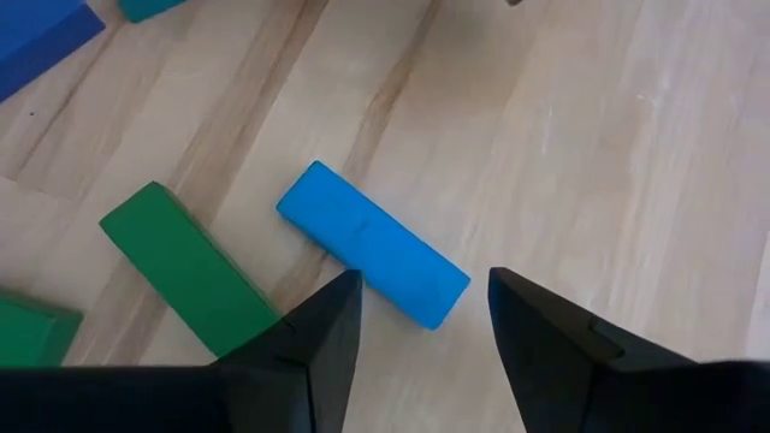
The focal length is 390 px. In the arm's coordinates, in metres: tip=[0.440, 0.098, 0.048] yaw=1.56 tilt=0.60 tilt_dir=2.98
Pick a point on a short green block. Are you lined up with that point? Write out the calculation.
Short green block: at (187, 271)
Where the gripper would land if lowered vertically: (405, 290)
Offset right in the picture ≈ -0.076 m
Offset up in the picture ≈ 0.005 m
Picture right, in the arm's axes = (cos(yaw), sin(yaw)) = (cos(1.56), sin(1.56)) = (0.011, 1.000)
Picture up, in the arm's axes = (-sin(yaw), cos(yaw)) = (-1.000, 0.011)
Move = offset right * picture right + offset up * picture up = -0.076 * (0.011, 1.000) + 0.005 * (-1.000, 0.011) = (-0.006, -0.076) m
New position = tip + move = (0.440, 0.098) + (-0.006, -0.076) = (0.434, 0.022) m
Length of the move = sqrt((-0.006)^2 + (-0.076)^2) = 0.076 m
Lined up (within 0.02 m)? 0.076 >= 0.02, so no
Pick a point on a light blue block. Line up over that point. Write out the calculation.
Light blue block: at (374, 245)
Where the gripper would land if lowered vertically: (405, 290)
Offset right in the picture ≈ -0.011 m
Offset up in the picture ≈ 0.016 m
Picture right, in the arm's axes = (cos(yaw), sin(yaw)) = (cos(1.56), sin(1.56)) = (0.011, 1.000)
Picture up, in the arm's axes = (-sin(yaw), cos(yaw)) = (-1.000, 0.011)
Move = offset right * picture right + offset up * picture up = -0.011 * (0.011, 1.000) + 0.016 * (-1.000, 0.011) = (-0.016, -0.011) m
New position = tip + move = (0.440, 0.098) + (-0.016, -0.011) = (0.424, 0.087) m
Length of the move = sqrt((-0.016)^2 + (-0.011)^2) = 0.019 m
Already lined up (within 0.02 m)? 0.019 < 0.02, so yes
